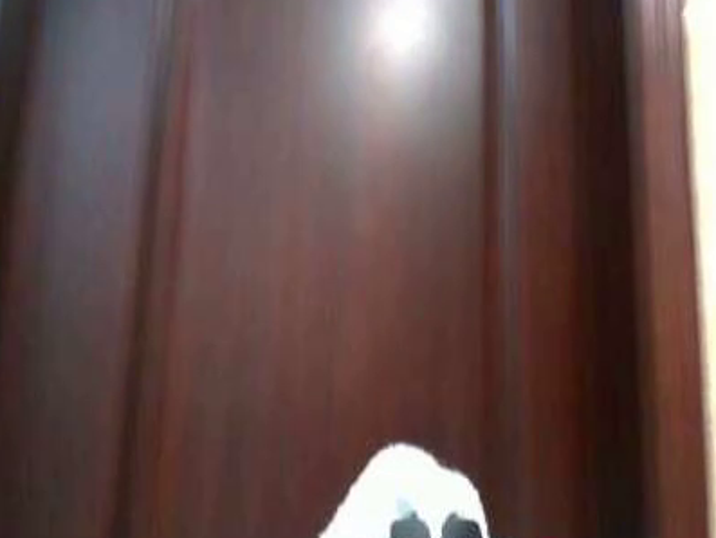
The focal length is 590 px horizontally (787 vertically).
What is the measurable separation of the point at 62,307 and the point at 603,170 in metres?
0.669

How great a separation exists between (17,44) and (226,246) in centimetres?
24.4

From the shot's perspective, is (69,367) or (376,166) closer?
(69,367)

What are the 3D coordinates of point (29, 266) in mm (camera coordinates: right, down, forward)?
(-337, 0, 633)

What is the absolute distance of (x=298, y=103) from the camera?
0.743 m

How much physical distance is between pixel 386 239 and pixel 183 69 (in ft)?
0.918

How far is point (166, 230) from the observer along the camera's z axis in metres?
0.674

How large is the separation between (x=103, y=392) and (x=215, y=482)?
0.441 feet

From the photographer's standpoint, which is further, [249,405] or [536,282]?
[536,282]

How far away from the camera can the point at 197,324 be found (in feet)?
2.171

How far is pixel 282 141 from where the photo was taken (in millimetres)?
728

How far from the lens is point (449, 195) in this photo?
2.532 feet

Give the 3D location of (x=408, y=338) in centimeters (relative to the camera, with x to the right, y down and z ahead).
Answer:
(6.3, 6.5, 71.9)

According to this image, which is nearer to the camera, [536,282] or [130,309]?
[130,309]

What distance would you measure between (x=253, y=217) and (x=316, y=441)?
208 mm

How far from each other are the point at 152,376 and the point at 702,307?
0.669 meters

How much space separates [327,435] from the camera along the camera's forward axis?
26.43 inches

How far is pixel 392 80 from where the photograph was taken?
78.3 centimetres

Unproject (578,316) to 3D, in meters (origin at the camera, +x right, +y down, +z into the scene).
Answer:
(0.298, 0.048, 0.769)

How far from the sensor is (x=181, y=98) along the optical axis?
708mm

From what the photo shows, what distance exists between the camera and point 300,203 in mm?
719
